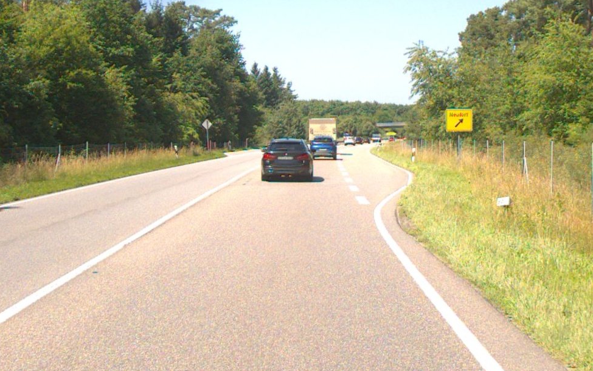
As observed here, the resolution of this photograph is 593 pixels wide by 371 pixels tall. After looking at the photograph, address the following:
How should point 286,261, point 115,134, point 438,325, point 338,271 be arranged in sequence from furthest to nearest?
1. point 115,134
2. point 286,261
3. point 338,271
4. point 438,325

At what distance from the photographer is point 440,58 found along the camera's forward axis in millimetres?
71097

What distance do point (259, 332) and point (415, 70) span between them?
213 ft

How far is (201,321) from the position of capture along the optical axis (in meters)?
8.31

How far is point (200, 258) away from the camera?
1250 cm

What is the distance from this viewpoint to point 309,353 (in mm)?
7133

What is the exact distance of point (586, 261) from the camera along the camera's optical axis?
1194 cm

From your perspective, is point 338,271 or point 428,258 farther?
point 428,258

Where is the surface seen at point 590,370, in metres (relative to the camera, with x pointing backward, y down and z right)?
(-6.60, 1.18, 1.97)

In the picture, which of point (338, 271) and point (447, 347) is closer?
point (447, 347)

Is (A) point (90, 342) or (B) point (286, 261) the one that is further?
(B) point (286, 261)

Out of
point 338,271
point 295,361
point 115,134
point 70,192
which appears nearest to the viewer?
point 295,361

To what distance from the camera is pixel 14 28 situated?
57.7m

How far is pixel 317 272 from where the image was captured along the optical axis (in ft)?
37.3

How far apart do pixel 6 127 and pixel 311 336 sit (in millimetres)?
44300

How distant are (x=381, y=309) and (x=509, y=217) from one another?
8.02m

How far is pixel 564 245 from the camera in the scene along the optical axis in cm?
1325

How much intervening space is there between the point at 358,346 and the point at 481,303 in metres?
2.31

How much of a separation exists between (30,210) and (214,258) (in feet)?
30.1

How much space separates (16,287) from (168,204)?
12041 millimetres

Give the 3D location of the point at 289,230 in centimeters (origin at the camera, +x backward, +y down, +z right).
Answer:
(-1656, 71, -12)

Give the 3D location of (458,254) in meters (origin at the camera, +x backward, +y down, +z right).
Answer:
(-12.55, 0.84, 2.07)

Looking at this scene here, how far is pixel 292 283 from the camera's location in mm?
10538
